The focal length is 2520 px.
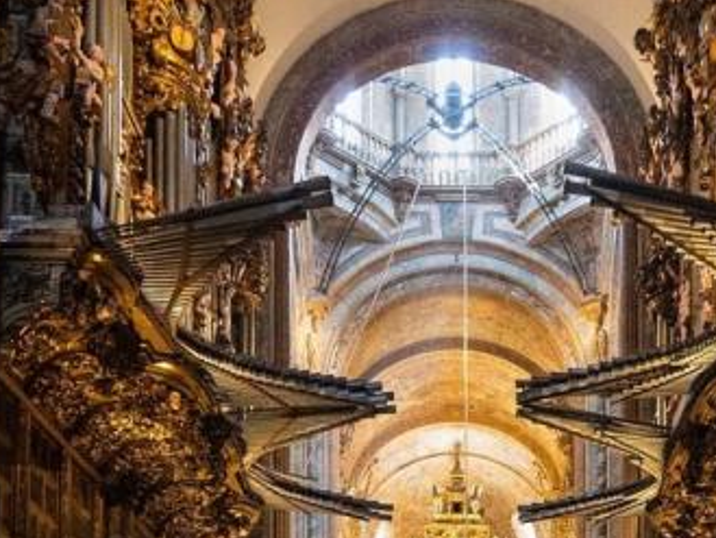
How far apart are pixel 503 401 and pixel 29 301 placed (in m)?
46.1

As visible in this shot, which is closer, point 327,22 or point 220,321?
point 220,321

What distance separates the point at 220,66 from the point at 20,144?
9.42 metres

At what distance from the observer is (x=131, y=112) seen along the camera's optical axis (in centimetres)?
2341

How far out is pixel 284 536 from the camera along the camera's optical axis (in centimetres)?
4427

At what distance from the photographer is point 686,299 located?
3047 cm

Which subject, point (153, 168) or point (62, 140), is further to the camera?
point (153, 168)

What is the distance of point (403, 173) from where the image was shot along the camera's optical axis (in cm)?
5426

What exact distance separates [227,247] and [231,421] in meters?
5.65

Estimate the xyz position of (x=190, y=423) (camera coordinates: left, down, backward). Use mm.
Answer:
(1652, 1526, -24988)

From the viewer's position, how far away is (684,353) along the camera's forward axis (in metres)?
23.7

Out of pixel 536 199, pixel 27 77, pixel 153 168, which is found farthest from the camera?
pixel 536 199

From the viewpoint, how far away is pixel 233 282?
1204 inches

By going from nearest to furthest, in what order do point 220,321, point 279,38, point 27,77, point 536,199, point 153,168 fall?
1. point 27,77
2. point 153,168
3. point 220,321
4. point 279,38
5. point 536,199

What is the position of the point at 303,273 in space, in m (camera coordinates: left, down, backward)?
(1.04, 0.08, -48.40)

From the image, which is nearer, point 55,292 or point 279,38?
point 55,292

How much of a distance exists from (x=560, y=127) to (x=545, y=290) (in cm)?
389

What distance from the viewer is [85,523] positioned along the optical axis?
24905mm

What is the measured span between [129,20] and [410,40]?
793 inches

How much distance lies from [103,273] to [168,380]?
3.76 metres

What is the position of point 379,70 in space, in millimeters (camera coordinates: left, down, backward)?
(-372, -3361, -42919)

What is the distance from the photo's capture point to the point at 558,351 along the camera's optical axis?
5597 cm

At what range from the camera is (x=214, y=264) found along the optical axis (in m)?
21.9
